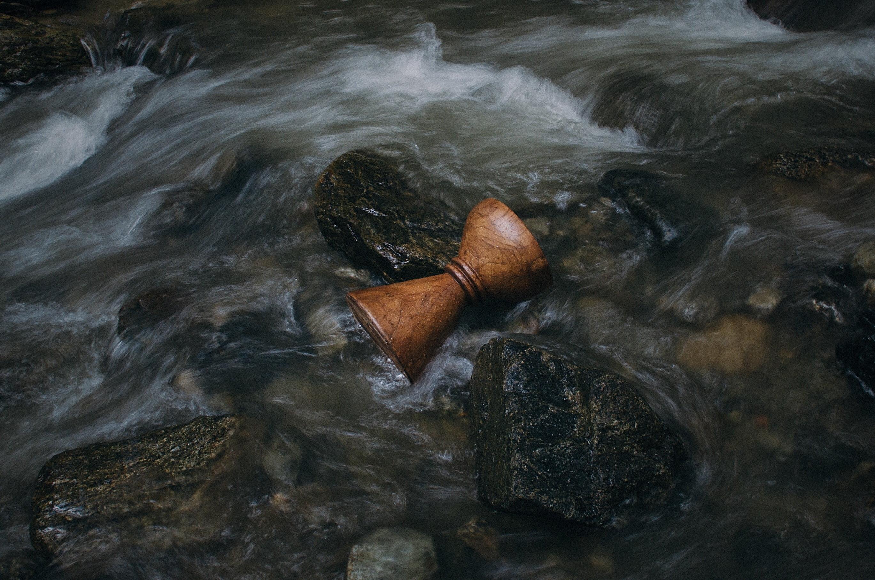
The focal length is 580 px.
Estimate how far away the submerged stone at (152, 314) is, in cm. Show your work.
Edge pixels: (117, 328), (179, 297)
Real size ~ 39.1 cm
Size in the image = sqrt((179 - 117)**2 + (328 - 297)**2) = 69 px
Distance from the camera = focal length * real size / size in the image = 580 * 39.1 / 69 = 328.7 cm
